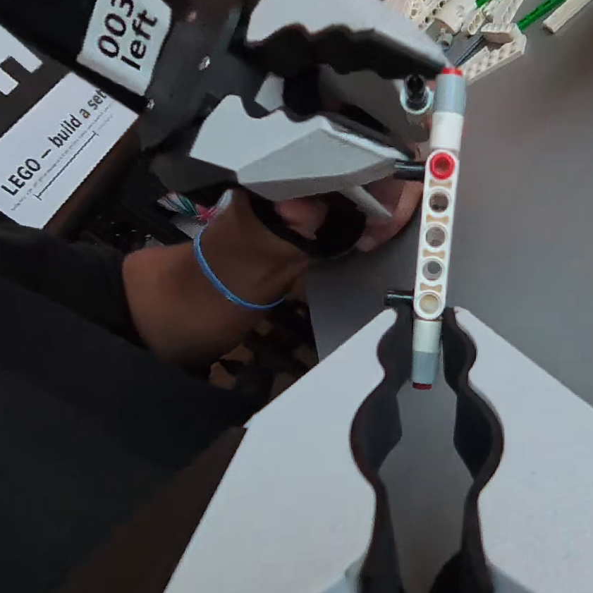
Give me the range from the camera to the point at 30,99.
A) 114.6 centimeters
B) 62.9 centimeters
B) 62.9 centimeters
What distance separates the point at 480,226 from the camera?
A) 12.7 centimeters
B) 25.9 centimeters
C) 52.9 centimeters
B) 25.9 centimeters
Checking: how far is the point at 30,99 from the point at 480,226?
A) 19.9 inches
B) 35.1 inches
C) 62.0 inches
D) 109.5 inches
A) 19.9 inches
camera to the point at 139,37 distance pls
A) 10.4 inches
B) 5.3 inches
A) 10.4 inches
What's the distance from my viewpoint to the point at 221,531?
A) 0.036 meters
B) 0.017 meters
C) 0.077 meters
C) 0.077 meters
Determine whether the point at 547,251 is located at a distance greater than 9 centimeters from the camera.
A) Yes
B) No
A) Yes
